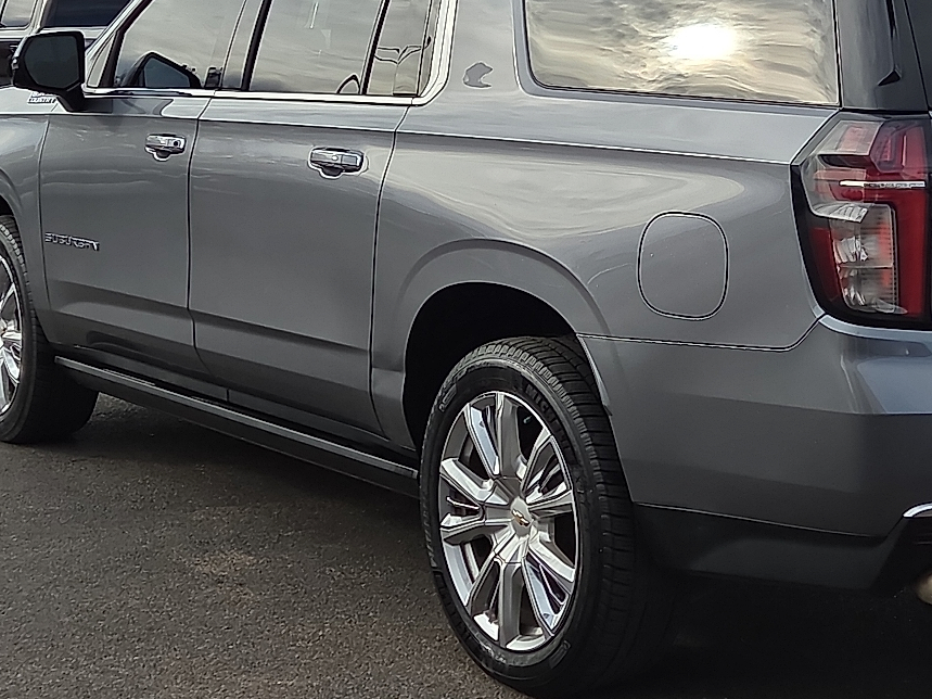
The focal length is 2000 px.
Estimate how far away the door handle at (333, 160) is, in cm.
515.8
